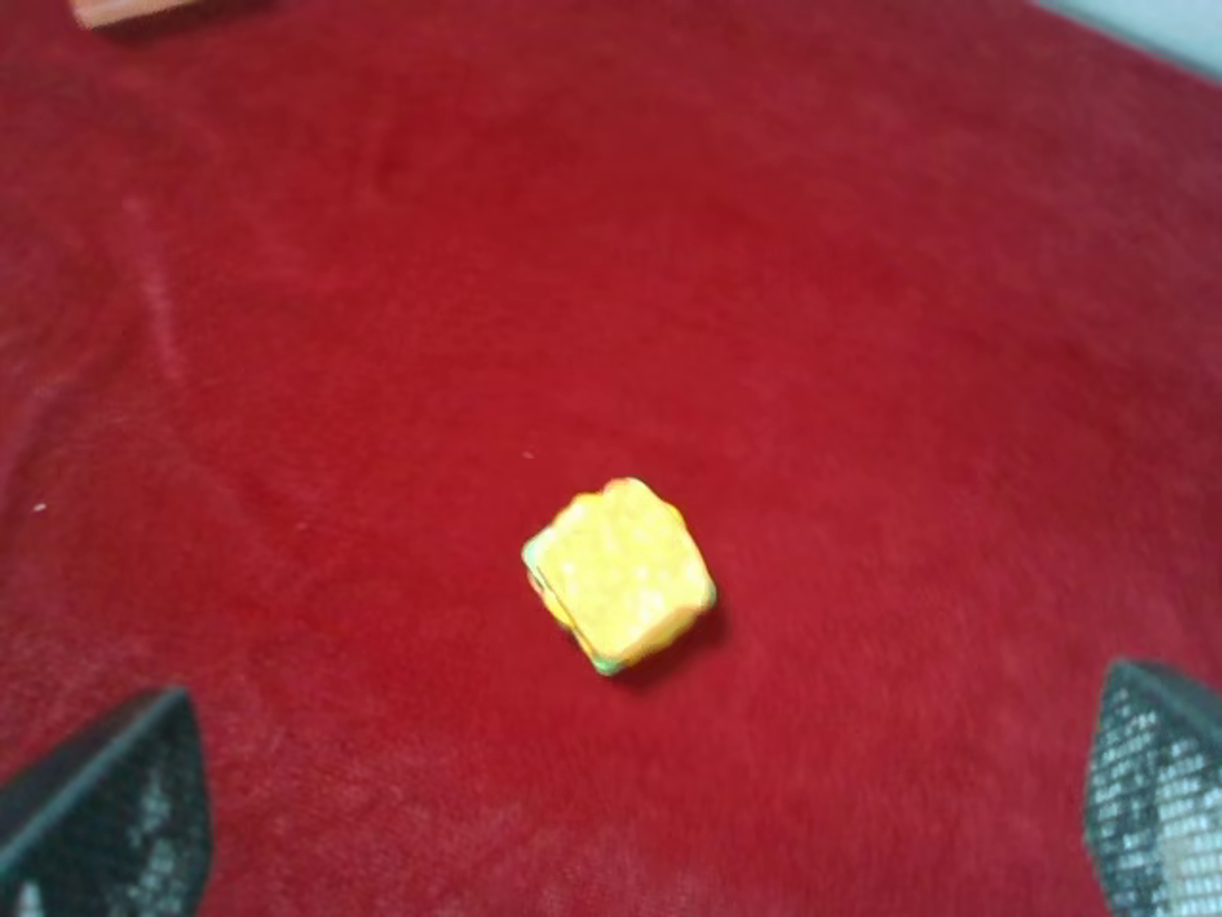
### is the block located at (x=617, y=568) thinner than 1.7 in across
no

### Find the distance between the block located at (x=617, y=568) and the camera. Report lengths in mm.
399

